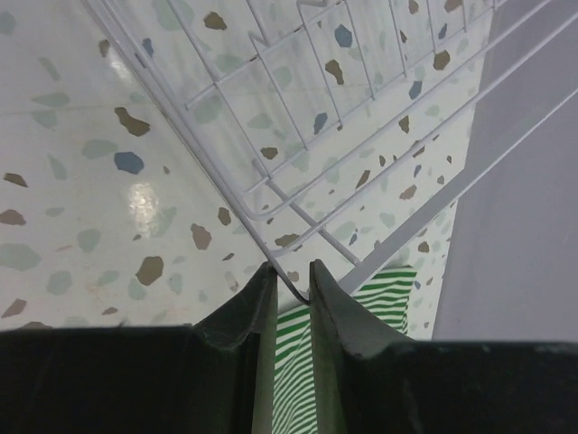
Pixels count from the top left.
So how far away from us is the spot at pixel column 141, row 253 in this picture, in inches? 8.7
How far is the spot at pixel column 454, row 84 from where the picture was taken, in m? 0.301
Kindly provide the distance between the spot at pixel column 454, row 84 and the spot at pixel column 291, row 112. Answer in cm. 16.0
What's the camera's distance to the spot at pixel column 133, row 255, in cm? 21.9
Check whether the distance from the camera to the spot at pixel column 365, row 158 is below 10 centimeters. no
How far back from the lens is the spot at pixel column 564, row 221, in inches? 12.4
